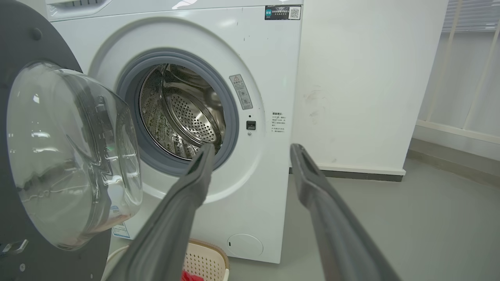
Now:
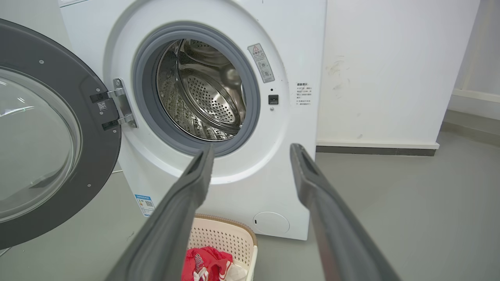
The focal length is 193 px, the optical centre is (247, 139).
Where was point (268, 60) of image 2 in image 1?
[247, 89]
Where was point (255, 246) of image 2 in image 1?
[227, 270]
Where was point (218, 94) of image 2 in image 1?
[200, 113]
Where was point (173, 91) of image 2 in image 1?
[155, 108]
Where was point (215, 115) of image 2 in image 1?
[196, 133]
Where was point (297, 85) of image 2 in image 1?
[272, 114]
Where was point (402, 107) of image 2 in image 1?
[371, 135]
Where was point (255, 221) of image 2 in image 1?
[229, 244]
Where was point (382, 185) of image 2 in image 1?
[353, 209]
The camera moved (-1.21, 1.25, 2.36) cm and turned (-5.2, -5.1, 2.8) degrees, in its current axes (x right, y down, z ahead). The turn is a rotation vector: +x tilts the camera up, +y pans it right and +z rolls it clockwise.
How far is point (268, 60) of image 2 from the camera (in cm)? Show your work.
In image 1: (247, 89)
Lens distortion: small
Without the rotation = (247, 89) rotated by (5.2, 5.1, -2.8) degrees = (262, 69)
Shift in y = 69 - 60 = 9 px, too small to triangulate
Depth by eye: about 40.6 cm
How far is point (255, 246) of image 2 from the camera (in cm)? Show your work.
In image 1: (227, 270)
Lens distortion: small
Without the rotation = (227, 270) rotated by (5.2, 5.1, -2.8) degrees = (250, 246)
Shift in x = 250 - 255 = -5 px, too small to triangulate
Depth by eye: about 47.6 cm
